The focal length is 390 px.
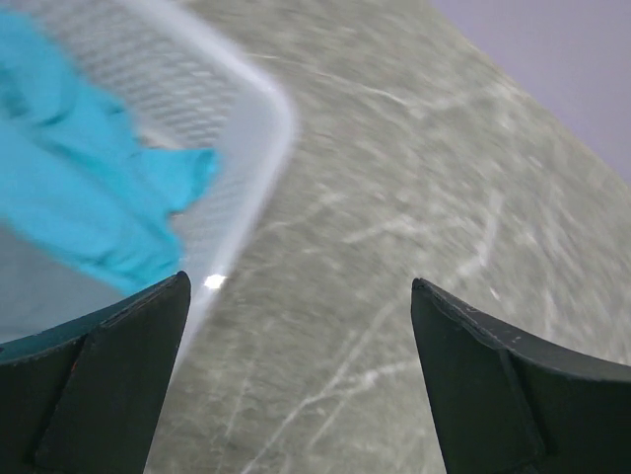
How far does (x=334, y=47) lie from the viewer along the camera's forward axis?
41.5 centimetres

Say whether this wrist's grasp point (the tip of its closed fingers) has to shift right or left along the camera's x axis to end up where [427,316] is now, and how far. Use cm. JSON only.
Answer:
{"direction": "right", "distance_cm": 4.3}

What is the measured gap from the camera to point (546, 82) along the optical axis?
20.09 inches

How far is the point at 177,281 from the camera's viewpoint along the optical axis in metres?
0.138

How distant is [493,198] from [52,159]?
0.444 meters

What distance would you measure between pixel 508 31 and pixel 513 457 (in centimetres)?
54.4

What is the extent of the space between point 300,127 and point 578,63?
1.216 ft

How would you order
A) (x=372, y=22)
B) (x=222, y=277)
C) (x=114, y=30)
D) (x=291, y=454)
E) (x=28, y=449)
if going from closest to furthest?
1. (x=28, y=449)
2. (x=222, y=277)
3. (x=114, y=30)
4. (x=291, y=454)
5. (x=372, y=22)

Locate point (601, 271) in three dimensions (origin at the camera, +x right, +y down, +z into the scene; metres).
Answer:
(0.393, 0.043, 0.521)

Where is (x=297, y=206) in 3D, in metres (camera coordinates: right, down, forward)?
(-0.016, -0.031, 0.364)

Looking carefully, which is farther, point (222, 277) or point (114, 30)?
point (114, 30)

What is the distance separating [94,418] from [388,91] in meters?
0.425

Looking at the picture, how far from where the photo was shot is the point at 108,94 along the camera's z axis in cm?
29.7

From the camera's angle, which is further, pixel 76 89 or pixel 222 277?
pixel 76 89

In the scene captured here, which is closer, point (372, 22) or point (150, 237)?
point (150, 237)

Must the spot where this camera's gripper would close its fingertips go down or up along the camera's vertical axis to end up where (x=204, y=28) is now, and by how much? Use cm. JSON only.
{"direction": "up", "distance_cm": 15.3}

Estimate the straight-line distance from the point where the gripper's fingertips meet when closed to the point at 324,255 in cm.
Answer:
21.7

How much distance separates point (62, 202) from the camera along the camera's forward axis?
0.780 ft

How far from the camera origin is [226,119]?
0.284m

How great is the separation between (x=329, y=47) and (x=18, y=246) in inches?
13.41

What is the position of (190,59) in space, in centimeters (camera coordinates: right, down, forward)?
(-8.2, -11.9, 25.4)

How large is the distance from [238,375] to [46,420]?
0.258 meters

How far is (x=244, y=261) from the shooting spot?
1.101ft

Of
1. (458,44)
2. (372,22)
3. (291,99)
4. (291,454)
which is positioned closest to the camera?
(291,454)

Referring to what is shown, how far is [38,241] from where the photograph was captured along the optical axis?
8.86 inches

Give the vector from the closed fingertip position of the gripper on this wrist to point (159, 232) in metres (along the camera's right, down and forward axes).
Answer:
(-0.104, -0.023, 0.125)

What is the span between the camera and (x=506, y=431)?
2.97 inches
